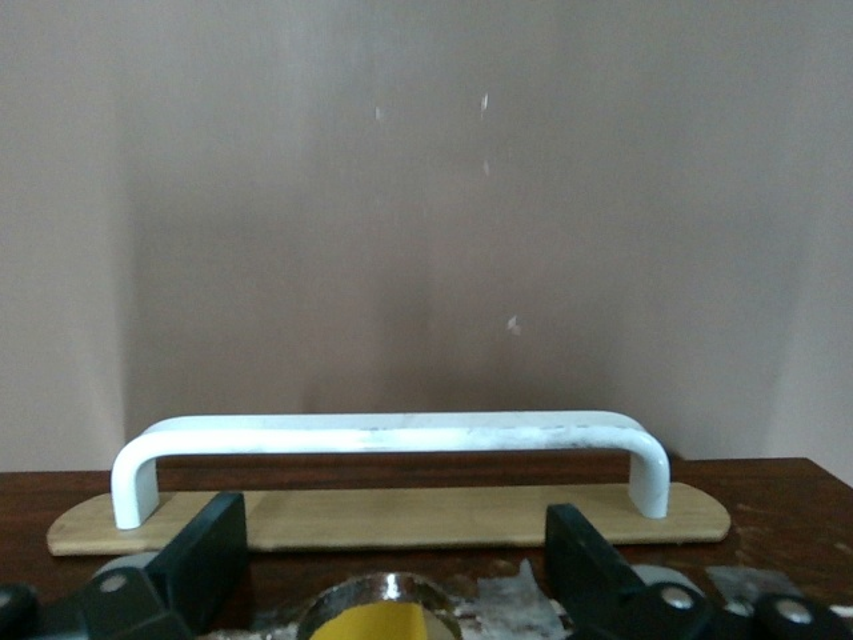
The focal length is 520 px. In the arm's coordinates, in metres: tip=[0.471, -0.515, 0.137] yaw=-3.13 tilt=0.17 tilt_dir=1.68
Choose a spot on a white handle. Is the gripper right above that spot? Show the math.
White handle: at (388, 432)
Where the gripper would land: (408, 368)
Offset right in the picture ~ -0.003 m
Offset up in the picture ~ 0.022 m (measured parallel to the ground, though from here the point appears below the landing spot)
Picture right, in the arm's axes = (cos(yaw), sin(yaw)) = (cos(-3.13), sin(-3.13)) = (-1.000, -0.012)
Picture up, in the arm's axes = (-sin(yaw), cos(yaw)) = (0.012, -1.000)
Move = offset right * picture right + offset up * picture up = -0.003 * (-1.000, -0.012) + 0.022 * (0.012, -1.000) = (0.003, -0.022) m
New position = tip + move = (0.471, -0.515) + (0.003, -0.022) = (0.474, -0.537) m
Length of the move = sqrt(0.003**2 + (-0.022)**2) = 0.022 m
Lined up (within 0.02 m)? 0.022 >= 0.02, so no
